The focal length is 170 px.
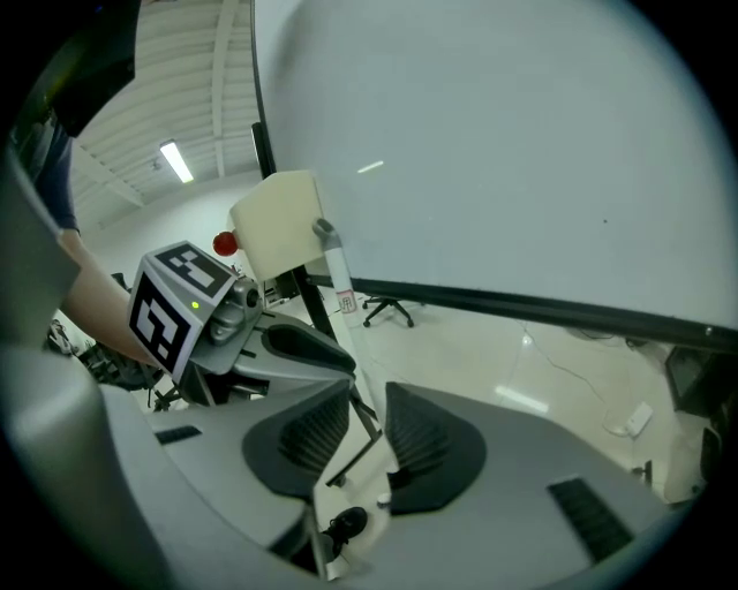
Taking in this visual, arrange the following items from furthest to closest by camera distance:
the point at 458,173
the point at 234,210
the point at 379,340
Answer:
the point at 379,340 > the point at 234,210 > the point at 458,173

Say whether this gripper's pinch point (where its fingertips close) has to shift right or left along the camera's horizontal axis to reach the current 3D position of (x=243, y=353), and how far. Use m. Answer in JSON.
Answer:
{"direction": "left", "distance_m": 0.085}

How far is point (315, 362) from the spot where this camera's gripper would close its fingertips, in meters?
0.048

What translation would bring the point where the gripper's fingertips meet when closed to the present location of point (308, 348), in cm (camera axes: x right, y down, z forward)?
(-5.5, 0.5, 6.3)

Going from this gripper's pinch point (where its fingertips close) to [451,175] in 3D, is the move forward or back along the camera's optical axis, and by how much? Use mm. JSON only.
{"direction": "back", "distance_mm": 19}

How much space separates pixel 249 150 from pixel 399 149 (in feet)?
13.845

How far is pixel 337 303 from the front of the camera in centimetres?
234.7

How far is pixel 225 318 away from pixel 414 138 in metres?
0.186

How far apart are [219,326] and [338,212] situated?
0.157m

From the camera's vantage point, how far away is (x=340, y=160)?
0.142 meters

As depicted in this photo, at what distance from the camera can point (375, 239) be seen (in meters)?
0.158

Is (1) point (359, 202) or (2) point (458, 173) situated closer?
(2) point (458, 173)

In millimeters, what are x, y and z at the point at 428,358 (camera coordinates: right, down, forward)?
(411, 457, 1107)

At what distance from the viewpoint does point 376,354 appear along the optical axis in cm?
128.6

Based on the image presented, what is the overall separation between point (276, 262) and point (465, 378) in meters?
1.113

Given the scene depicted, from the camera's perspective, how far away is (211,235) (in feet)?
8.993

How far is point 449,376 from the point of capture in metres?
0.934

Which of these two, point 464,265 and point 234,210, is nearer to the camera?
point 464,265

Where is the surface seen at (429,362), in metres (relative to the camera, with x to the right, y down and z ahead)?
(0.411, 0.472, 1.080)

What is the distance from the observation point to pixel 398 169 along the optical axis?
0.109 m

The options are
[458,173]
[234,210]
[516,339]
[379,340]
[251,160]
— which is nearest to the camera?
[458,173]

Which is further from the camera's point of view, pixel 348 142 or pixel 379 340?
pixel 379 340

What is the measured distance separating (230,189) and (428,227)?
14.903 feet

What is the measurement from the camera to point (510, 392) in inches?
27.12

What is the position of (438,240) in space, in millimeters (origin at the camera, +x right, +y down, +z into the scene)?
(49, -36, 114)

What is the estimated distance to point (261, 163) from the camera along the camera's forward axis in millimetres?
251
